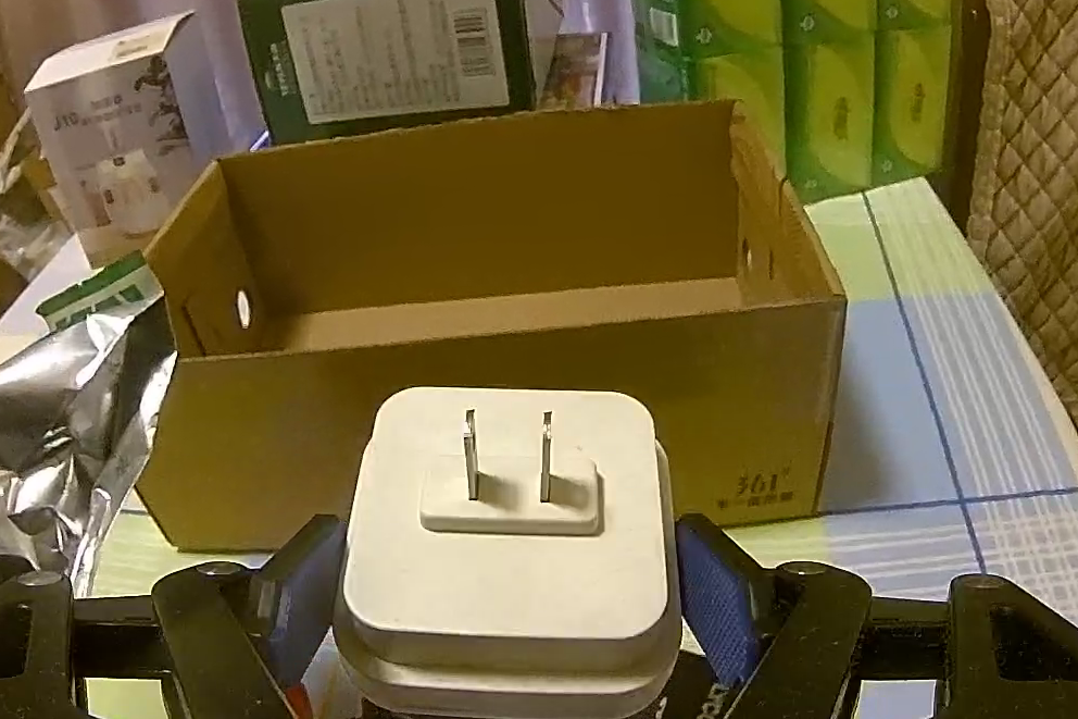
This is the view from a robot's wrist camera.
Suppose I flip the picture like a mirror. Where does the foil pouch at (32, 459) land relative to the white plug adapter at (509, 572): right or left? Right.
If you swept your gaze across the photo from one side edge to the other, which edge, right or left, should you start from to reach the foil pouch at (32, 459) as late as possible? Right.
